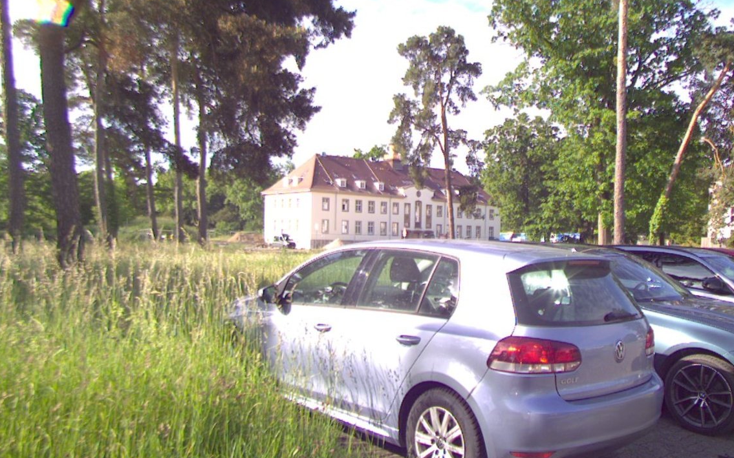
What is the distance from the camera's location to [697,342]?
503cm

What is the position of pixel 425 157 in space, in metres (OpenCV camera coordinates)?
(5.89, -6.82, 63.35)

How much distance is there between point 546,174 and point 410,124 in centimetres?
2290

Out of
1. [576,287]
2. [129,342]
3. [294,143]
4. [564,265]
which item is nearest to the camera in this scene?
[564,265]

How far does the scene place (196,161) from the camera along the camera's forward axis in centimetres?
1064

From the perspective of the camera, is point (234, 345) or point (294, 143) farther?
point (294, 143)

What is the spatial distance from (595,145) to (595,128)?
4.09ft

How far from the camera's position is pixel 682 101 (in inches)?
2171

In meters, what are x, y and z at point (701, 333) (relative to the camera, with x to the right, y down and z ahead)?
(2.73, 0.82, 5.01)

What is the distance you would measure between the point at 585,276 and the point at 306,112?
6196mm

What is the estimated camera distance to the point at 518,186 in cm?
7828

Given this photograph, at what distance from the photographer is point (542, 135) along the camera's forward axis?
75863mm

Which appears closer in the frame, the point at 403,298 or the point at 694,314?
the point at 403,298

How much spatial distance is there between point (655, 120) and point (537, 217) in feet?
93.1

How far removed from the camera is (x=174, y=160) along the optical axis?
412 inches

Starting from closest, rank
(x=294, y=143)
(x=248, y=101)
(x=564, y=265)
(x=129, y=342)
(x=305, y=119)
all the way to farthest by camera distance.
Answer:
(x=564, y=265)
(x=129, y=342)
(x=294, y=143)
(x=305, y=119)
(x=248, y=101)

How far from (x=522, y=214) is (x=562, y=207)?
5.04 meters

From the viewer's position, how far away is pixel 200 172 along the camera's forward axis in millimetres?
10880

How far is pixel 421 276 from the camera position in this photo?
4.26 metres

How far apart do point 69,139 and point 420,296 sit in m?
9.68

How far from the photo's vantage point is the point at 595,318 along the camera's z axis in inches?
147

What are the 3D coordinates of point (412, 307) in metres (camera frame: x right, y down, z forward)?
(0.30, 0.49, 4.07)
